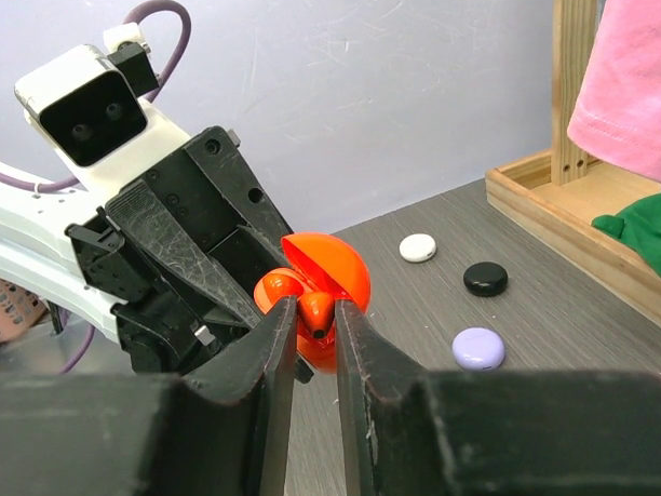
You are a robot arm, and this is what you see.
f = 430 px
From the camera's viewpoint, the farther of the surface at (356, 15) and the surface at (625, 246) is the surface at (356, 15).
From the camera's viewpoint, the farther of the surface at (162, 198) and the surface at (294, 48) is the surface at (294, 48).
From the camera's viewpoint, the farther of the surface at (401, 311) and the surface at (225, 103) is the surface at (225, 103).
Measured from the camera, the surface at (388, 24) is 62 centimeters away.
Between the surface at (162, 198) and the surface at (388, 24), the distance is 53 centimeters.
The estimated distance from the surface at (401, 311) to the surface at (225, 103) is 39 centimeters.
